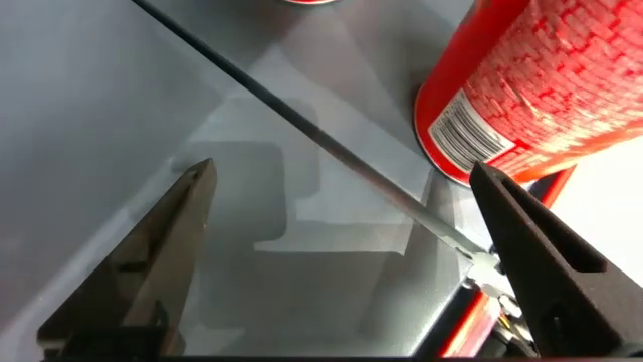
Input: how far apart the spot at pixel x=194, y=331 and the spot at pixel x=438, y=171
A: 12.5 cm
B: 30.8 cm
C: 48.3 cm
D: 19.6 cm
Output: A
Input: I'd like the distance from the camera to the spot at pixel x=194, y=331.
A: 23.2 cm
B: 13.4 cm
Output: B
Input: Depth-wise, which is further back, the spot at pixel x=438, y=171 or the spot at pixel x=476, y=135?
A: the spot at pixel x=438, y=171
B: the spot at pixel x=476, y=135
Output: A
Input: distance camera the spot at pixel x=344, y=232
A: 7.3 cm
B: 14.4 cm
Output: B
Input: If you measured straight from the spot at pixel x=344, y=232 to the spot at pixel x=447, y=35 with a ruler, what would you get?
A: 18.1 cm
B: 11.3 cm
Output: B
